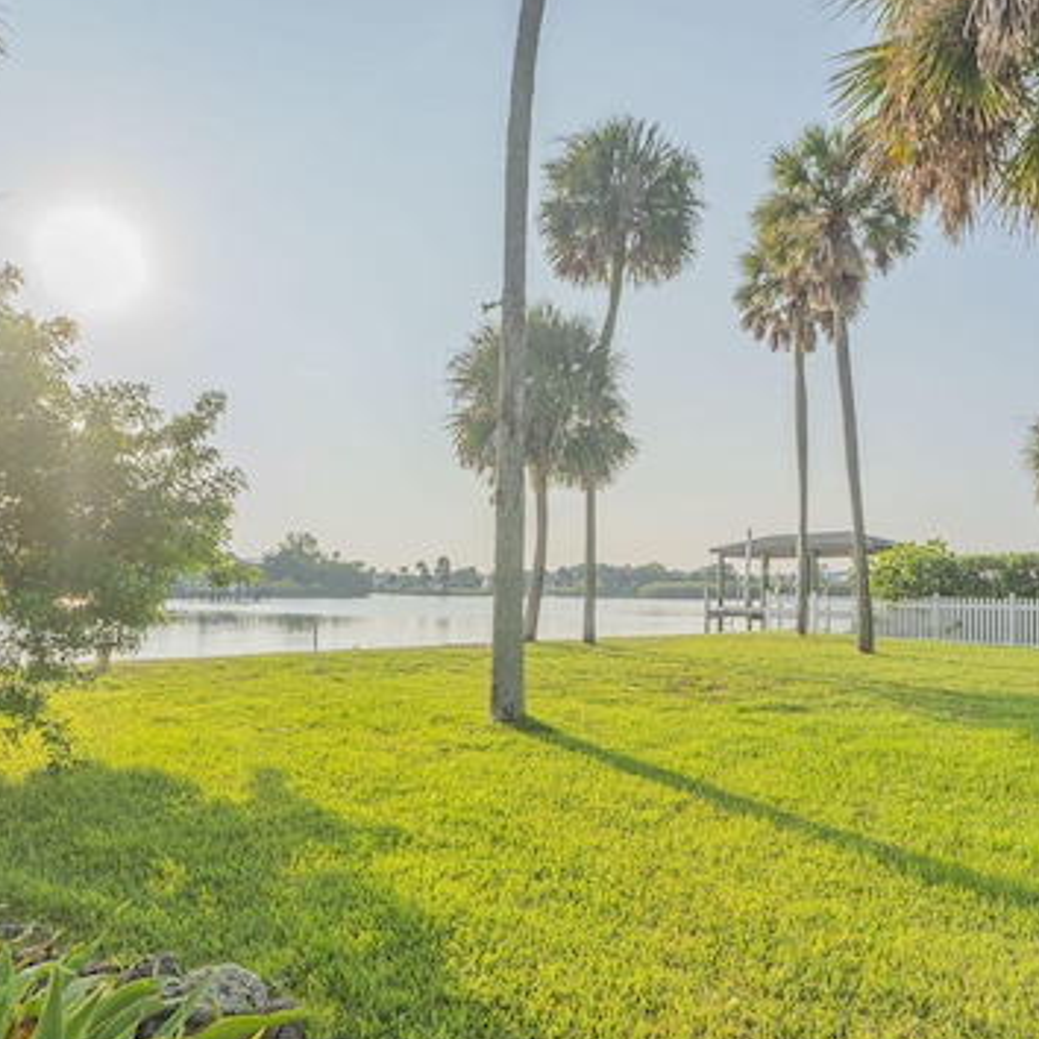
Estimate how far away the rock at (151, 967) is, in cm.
234.3
